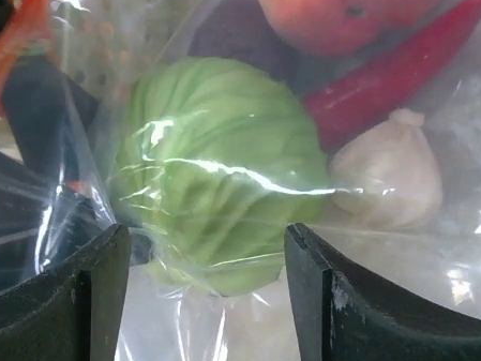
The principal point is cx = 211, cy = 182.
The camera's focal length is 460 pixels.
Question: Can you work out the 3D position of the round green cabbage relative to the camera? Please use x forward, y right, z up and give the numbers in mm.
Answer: (161, 3, 5)

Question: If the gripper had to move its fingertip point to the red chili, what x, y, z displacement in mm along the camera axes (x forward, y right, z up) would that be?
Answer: (48, 63, 50)

